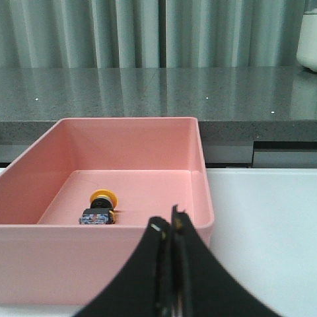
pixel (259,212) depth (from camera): 471 mm
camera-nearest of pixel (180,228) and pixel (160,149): pixel (180,228)
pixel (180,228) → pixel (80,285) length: 251 mm
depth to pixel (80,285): 316 mm
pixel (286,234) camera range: 423 mm
